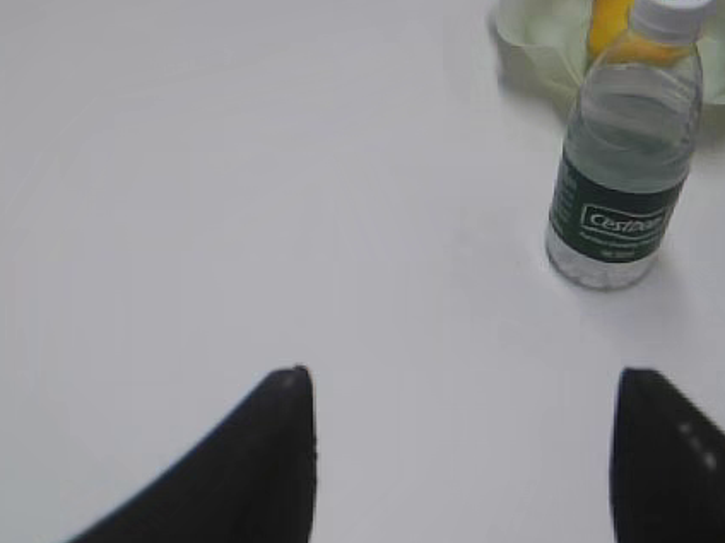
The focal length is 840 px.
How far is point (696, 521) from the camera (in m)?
0.09
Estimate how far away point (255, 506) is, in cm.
9.0
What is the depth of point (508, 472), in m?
0.37
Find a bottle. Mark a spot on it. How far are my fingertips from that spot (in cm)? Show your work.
Where the fingertips would meet: at (461, 451), depth ≈ 12.0 cm
Bottle: at (631, 135), depth ≈ 36.7 cm
Ahead = object depth − fingertip depth = 36.7 − 12.0 = 24.7 cm
Right of the fingertips ≈ 8.0 cm
Down from the fingertips ≈ -6.5 cm
Distance = √(ahead² + right² + down²) = √(24.7² + 8.0² + (-6.5)²) = 26.8 cm
